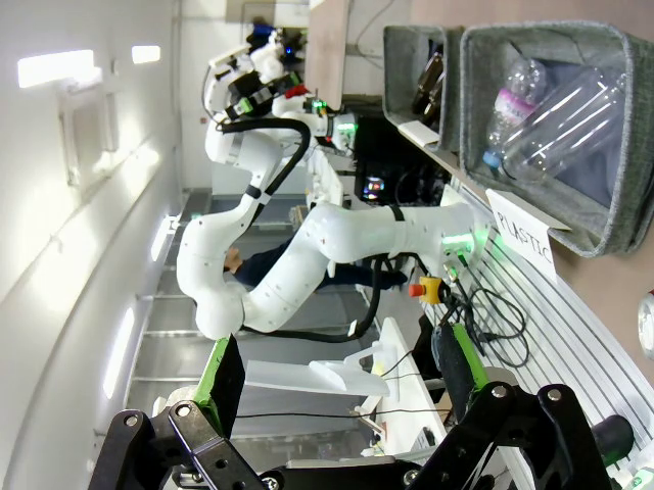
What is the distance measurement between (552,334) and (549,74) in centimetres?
46.3

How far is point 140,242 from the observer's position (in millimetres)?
4057

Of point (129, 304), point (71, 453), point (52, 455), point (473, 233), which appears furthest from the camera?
point (129, 304)

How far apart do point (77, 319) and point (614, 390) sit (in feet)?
10.850

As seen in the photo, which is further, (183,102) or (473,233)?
(183,102)

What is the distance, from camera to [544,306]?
63.3 centimetres

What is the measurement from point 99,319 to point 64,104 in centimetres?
191.2

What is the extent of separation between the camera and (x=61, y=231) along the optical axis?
239.7cm

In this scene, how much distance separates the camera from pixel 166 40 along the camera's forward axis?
14.955ft

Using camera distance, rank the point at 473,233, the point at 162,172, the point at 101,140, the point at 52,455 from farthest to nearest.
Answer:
the point at 162,172
the point at 101,140
the point at 52,455
the point at 473,233

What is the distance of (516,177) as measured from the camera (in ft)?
1.616

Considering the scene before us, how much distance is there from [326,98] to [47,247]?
2.246 metres

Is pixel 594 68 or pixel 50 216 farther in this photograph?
pixel 50 216

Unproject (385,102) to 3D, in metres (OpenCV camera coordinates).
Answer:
(0.139, -0.356, 0.826)

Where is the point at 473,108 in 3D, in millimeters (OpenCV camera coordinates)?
(211, -208, 483)

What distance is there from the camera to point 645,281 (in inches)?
11.45

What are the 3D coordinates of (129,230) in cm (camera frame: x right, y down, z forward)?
(-221.4, -25.7, 377.3)

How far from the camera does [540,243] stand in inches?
15.33

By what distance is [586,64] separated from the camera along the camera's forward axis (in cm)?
32.8

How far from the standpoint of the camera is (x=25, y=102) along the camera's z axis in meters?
1.837

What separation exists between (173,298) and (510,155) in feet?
14.504

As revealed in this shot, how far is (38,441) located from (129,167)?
2.996 meters

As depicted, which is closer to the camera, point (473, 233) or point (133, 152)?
point (473, 233)
